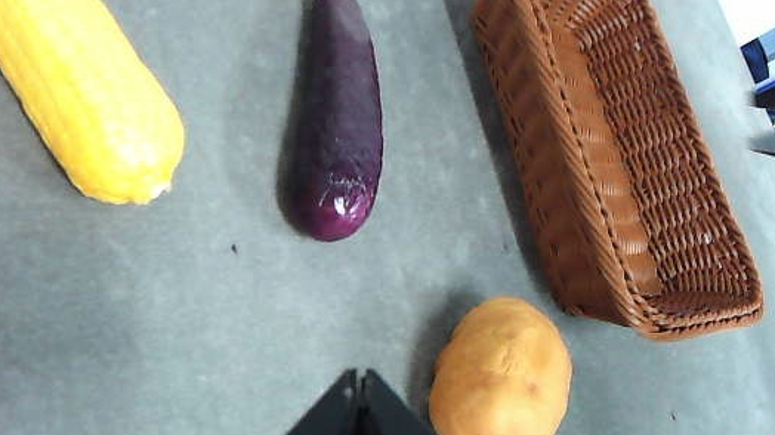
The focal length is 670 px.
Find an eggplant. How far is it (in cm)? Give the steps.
Location: (339, 141)
Opposite edges: (301, 102), (381, 112)
Size in pixels = sqrt((381 - 301)^2 + (112 - 102)^2) = 81 px
Actual size: about 3.9 cm
Distance from the camera = focal length * actual size / size in pixels = 670 * 3.9 / 81 = 32.3 cm
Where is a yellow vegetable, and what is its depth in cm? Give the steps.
Location: (102, 114)
Opposite edges: (3, 73), (103, 4)
Size in pixels = sqrt((103 - 3)^2 + (73 - 4)^2) = 121 px
Actual size: about 4.3 cm
Distance from the camera = focal length * actual size / size in pixels = 670 * 4.3 / 121 = 23.8 cm
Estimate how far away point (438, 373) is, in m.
0.318
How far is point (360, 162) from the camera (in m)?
0.303
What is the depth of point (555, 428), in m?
0.307
